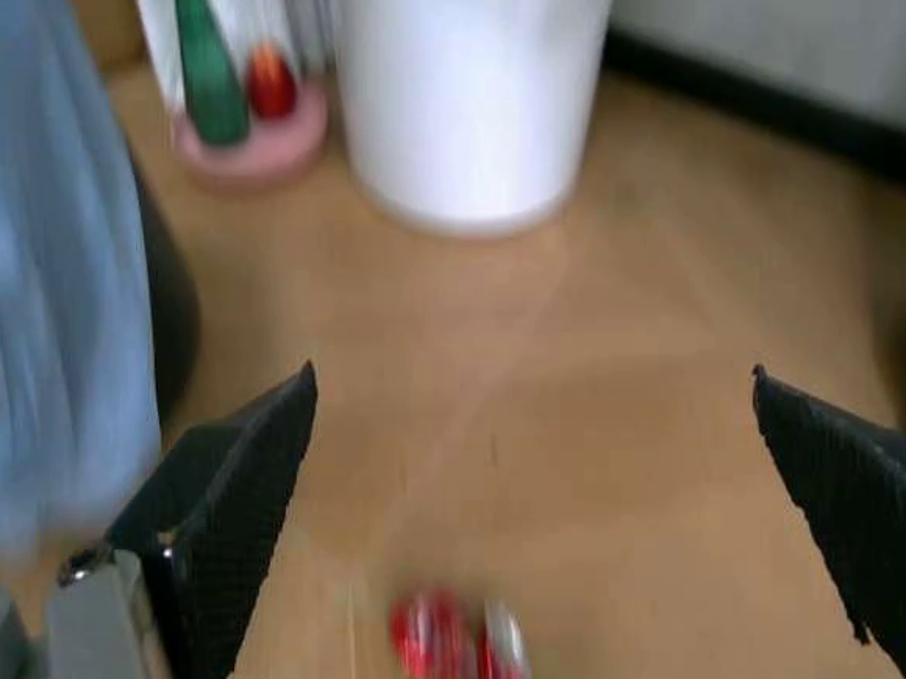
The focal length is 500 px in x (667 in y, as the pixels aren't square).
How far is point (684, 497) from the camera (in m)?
0.46
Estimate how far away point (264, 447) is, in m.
0.09
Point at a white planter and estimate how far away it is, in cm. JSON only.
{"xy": [469, 92], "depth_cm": 53.1}
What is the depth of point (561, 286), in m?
0.60
